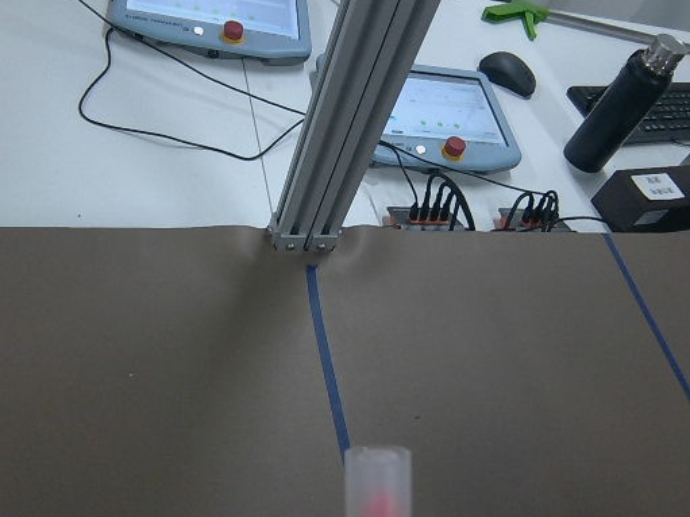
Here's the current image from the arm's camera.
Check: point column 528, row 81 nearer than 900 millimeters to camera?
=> no
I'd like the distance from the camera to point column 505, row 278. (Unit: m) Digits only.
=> 0.699
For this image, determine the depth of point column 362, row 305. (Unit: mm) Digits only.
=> 621
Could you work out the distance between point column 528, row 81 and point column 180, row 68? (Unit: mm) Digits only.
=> 606
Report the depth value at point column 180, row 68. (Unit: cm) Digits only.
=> 91.9
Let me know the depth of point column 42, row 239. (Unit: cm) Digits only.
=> 56.3
